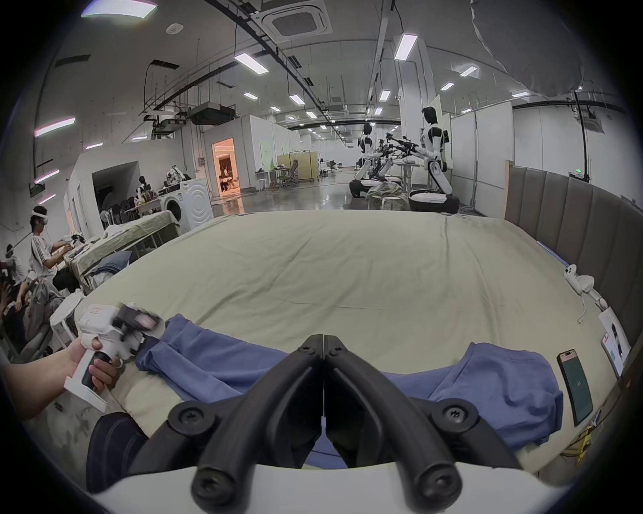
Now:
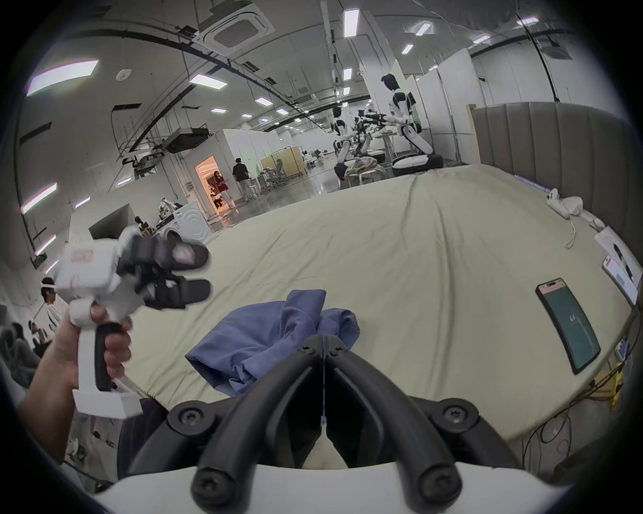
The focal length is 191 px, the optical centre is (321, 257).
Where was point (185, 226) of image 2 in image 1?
[188, 199]
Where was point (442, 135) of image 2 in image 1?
[462, 178]
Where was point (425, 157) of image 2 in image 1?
[444, 196]
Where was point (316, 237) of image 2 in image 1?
[353, 258]
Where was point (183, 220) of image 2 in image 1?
[187, 193]
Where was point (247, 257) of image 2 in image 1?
[265, 259]
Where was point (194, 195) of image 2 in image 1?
[204, 172]
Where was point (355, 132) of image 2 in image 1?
[380, 154]
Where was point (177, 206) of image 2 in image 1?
[185, 177]
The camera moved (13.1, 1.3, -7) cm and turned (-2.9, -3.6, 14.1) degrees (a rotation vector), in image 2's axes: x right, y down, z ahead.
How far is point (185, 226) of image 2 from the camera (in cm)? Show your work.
Match in image 1: (188, 199)
Lens distortion: too large to triangulate
Depth by eye: about 233.1 cm
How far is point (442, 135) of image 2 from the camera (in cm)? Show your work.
Match in image 1: (462, 178)
Lens distortion: too large to triangulate
Depth by eye: about 265.7 cm
